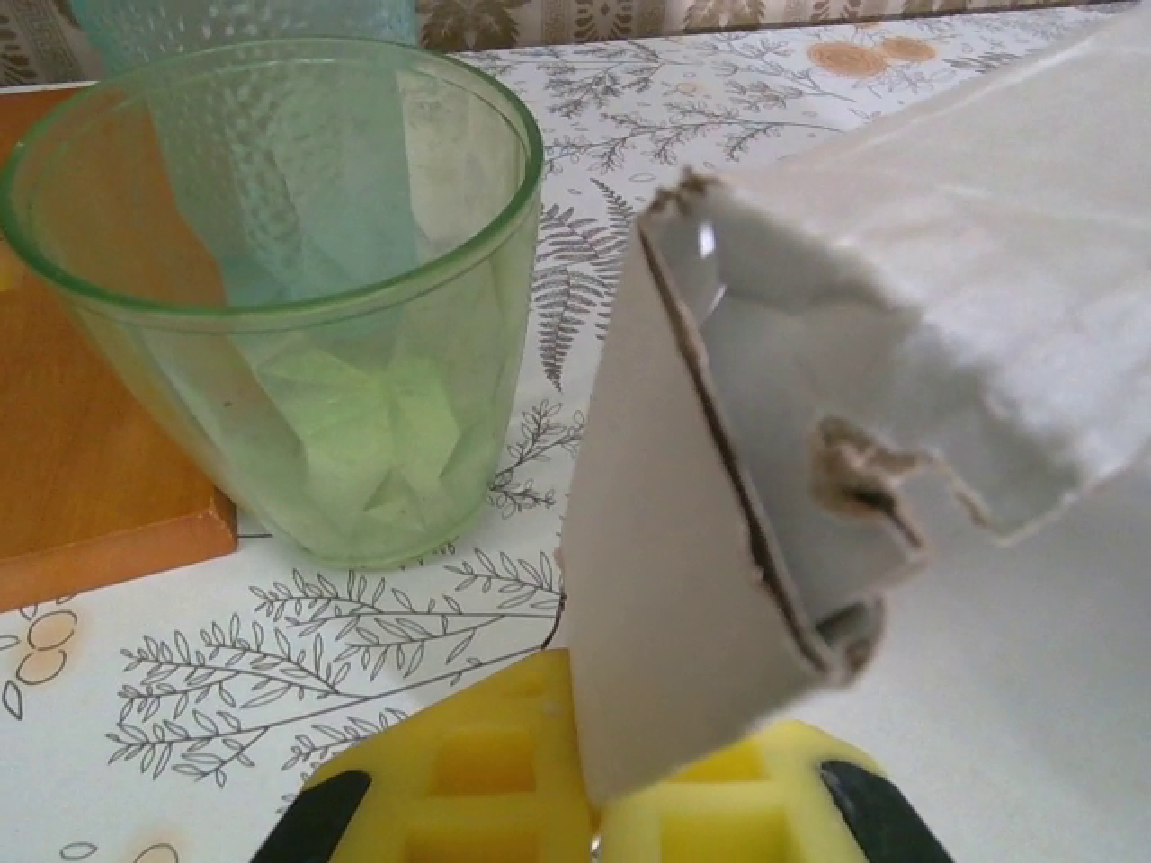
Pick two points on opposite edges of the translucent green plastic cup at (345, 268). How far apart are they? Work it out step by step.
Actual size ≈ 9.9 cm
Opposite edges: (166, 59), (501, 449)
Size in the image = √((501 − 166)² + (449 − 59)²) = 514 px
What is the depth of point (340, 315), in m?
0.097
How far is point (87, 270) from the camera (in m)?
0.114
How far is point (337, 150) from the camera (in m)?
0.152
